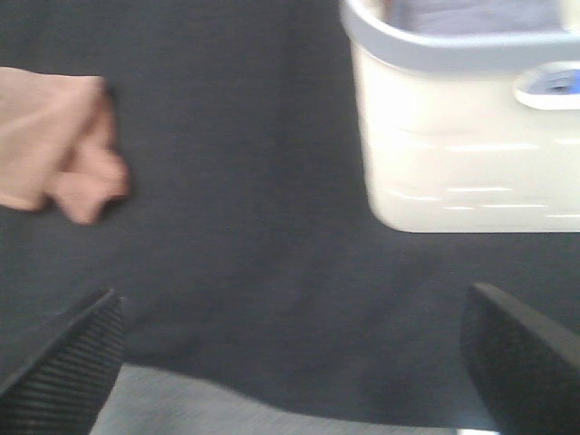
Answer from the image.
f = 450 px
Need depth of the surface at (300, 88) from the camera. Answer in a sentence. Answer: The surface at (300, 88) is at a depth of 19.2 inches.
I'd like the distance from the camera to the surface at (34, 295). Answer in a sentence. Answer: From the lens, the surface at (34, 295) is about 15.8 inches away.
Is the surface at (168, 20) farther from the camera than the surface at (192, 357)? Answer: yes
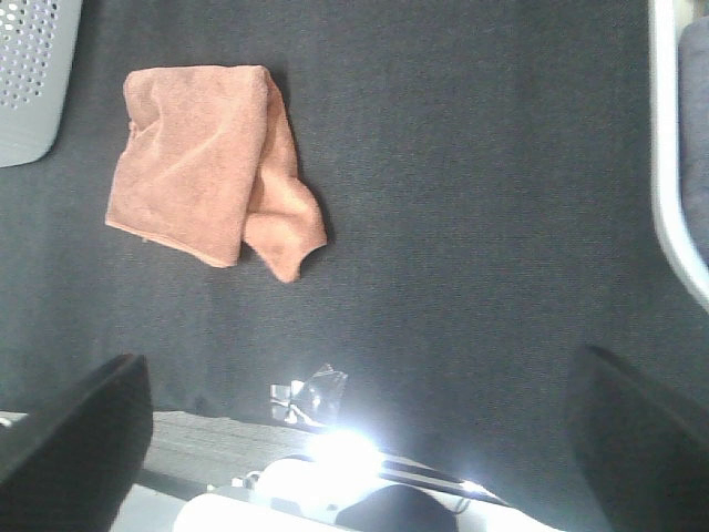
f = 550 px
Need depth of the surface at (431, 412) from the camera. Answer in a sentence. Answer: The surface at (431, 412) is at a depth of 15.1 inches.
I'd like the distance from the camera to the surface at (535, 104). Answer in a sentence. Answer: From the lens, the surface at (535, 104) is about 14.8 inches away.
Is the surface at (473, 105) farther from the camera than the surface at (223, 41)? Answer: no
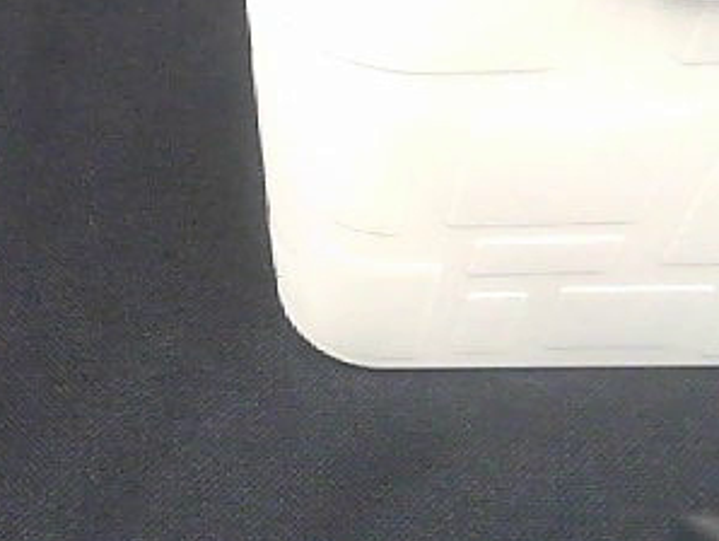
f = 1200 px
Need depth of the surface at (336, 92) from the camera. Answer in a sentence. Answer: The surface at (336, 92) is at a depth of 10.6 inches.
I'd like the distance from the camera to the surface at (15, 10). Answer in a sentence. Answer: From the lens, the surface at (15, 10) is about 18.3 inches away.
Is the surface at (495, 85) farther from the camera than the surface at (264, 249)? Answer: no
